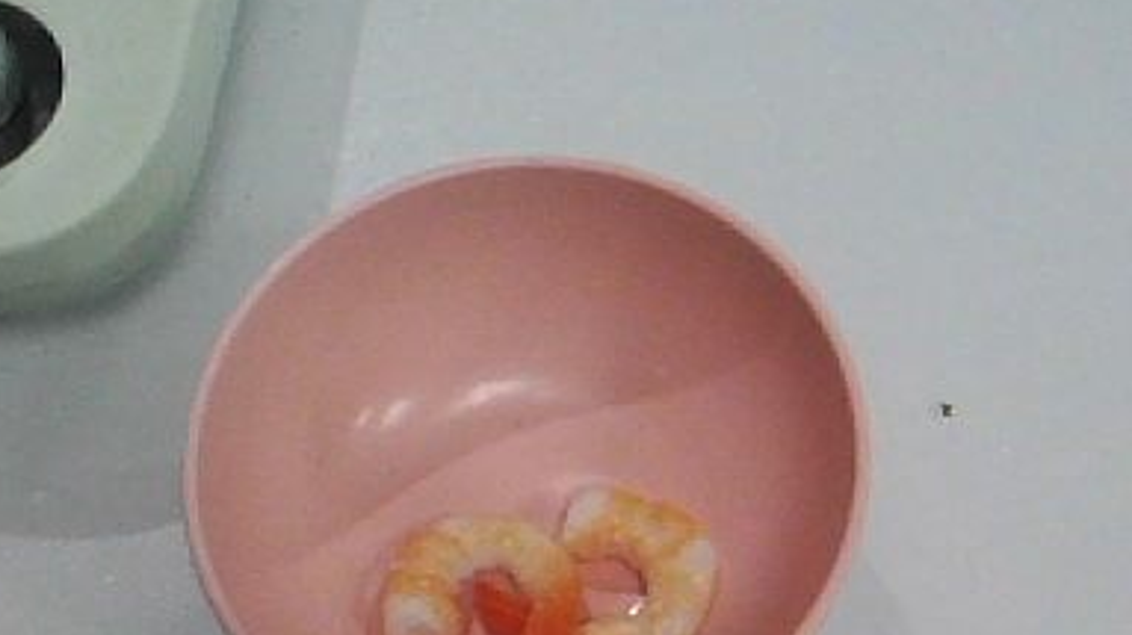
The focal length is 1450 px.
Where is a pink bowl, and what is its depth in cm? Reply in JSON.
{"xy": [498, 338], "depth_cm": 33.8}
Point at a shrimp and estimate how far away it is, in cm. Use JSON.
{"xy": [610, 524], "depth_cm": 32.7}
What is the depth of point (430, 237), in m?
0.318
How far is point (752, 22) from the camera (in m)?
0.401
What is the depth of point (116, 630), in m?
0.341
